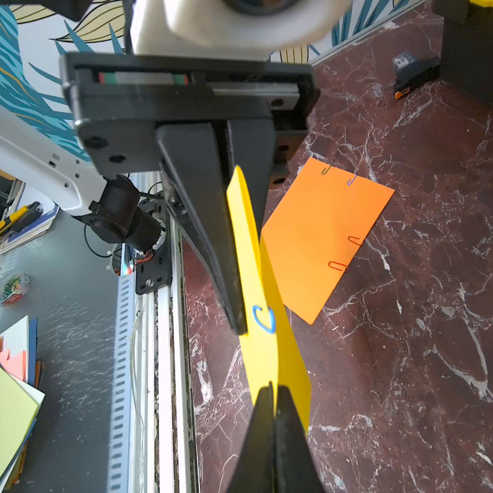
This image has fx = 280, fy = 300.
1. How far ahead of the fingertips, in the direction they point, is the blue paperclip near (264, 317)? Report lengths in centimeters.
1.4 centimeters.
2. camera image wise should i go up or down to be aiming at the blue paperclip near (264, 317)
Up.
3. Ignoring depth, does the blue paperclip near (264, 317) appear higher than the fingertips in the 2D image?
Yes.
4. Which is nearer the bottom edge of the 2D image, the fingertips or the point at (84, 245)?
The fingertips.
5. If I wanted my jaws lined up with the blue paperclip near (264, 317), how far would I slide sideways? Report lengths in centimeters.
Left: 0.3 centimeters.
